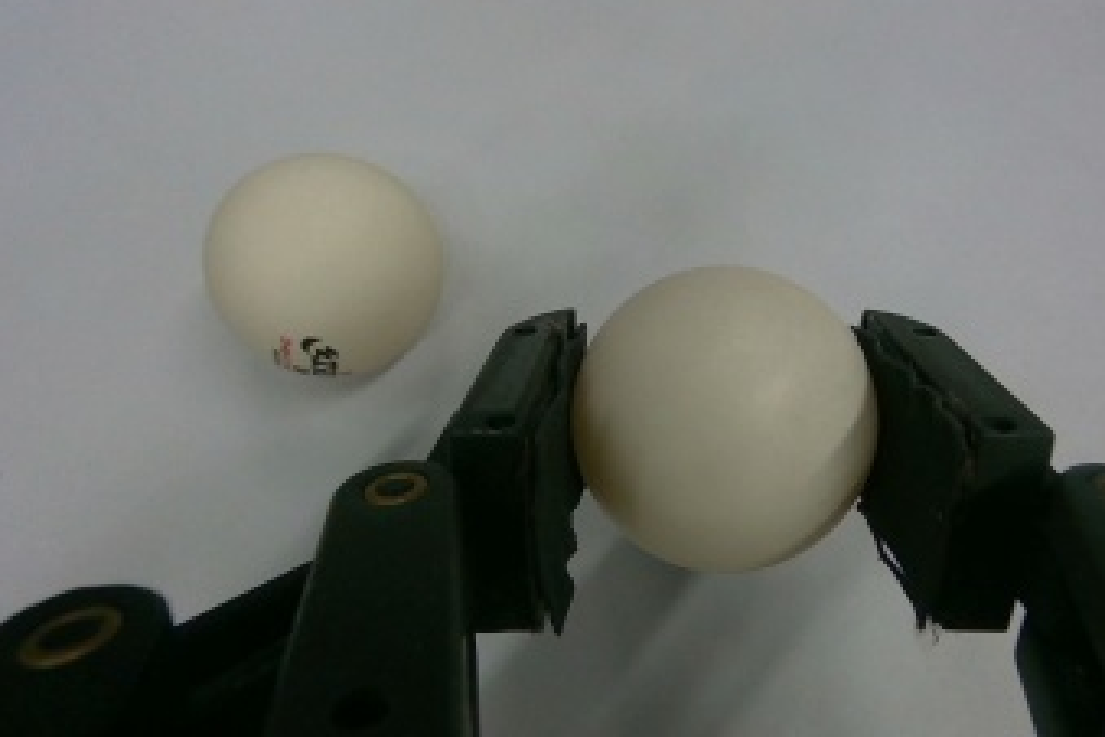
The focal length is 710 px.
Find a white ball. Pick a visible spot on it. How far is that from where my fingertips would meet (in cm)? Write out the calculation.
Where the fingertips would meet: at (712, 393), depth ≈ 11.4 cm
White ball: at (725, 406), depth ≈ 7.9 cm
Ahead = object depth − fingertip depth = 7.9 − 11.4 = -3.5 cm
Right of the fingertips ≈ -0.1 cm
Down from the fingertips ≈ -0.1 cm
Straight-line distance = √(ahead² + right² + down²) = √((-3.5)² + (-0.1)² + (-0.1)²) = 3.5 cm
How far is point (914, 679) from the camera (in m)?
0.126
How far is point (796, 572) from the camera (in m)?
0.132
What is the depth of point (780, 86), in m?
0.176
